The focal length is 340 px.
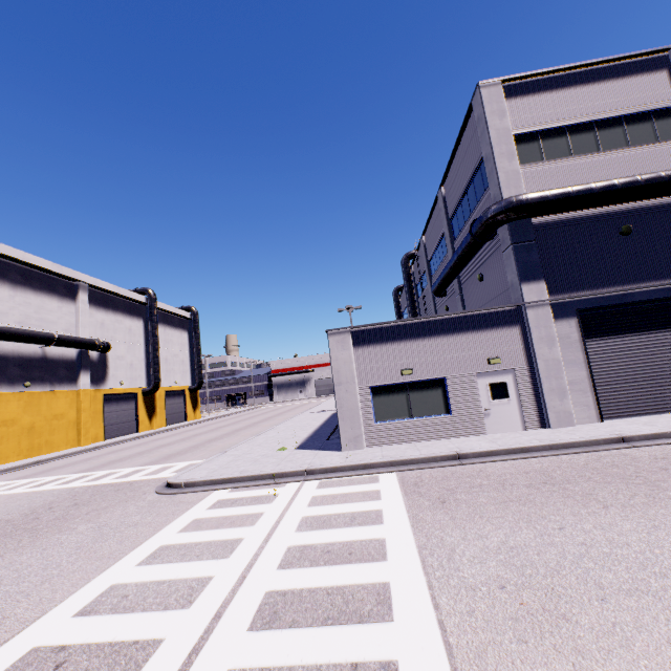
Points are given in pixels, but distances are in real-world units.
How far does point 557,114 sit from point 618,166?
3353 millimetres

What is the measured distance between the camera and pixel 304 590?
4.98 meters

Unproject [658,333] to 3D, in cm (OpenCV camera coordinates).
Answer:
(1277, -6, 1325)

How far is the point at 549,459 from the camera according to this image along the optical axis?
32.3 feet

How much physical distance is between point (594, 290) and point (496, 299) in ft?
13.0

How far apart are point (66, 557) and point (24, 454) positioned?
985 inches

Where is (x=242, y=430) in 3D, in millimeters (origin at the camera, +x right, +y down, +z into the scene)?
(-7934, 8113, 28688)

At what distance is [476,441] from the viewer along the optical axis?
12.1m

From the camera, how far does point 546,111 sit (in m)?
14.6

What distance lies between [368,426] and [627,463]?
313 inches

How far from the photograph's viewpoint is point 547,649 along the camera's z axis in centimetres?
346

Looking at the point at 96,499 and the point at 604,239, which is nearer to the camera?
the point at 96,499

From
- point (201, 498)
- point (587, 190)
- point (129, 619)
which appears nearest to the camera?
point (129, 619)

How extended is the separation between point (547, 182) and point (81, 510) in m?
21.1

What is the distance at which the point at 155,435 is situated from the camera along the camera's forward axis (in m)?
34.1

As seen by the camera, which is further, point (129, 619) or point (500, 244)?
point (500, 244)

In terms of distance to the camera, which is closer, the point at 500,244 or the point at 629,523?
the point at 629,523

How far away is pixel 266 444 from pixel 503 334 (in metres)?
12.6

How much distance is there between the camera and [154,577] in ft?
19.4

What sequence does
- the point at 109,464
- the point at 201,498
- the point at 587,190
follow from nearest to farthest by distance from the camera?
the point at 201,498 < the point at 587,190 < the point at 109,464

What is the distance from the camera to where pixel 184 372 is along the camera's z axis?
47906 millimetres

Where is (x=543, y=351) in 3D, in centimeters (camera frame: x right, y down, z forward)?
(814, 64, 1312)

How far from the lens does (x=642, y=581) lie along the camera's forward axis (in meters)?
4.29
